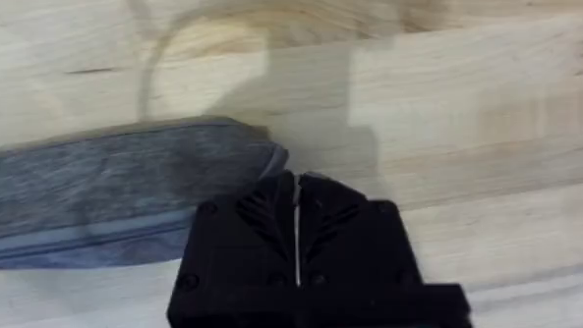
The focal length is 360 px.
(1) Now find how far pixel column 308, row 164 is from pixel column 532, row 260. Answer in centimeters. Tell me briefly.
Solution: From pixel column 532, row 260 to pixel column 308, row 164 it is 22.1 centimeters.
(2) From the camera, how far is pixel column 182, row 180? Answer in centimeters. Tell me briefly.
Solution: Pixel column 182, row 180 lies at roughly 20.9 centimeters from the camera.
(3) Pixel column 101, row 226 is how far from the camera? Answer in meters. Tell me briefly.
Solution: Along the camera's viewing axis, pixel column 101, row 226 is 0.181 meters out.
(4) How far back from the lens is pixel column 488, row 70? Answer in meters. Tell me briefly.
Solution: Along the camera's viewing axis, pixel column 488, row 70 is 0.266 meters out.
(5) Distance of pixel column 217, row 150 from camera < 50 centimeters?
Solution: Yes.
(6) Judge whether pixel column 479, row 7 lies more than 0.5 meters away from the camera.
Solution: No.
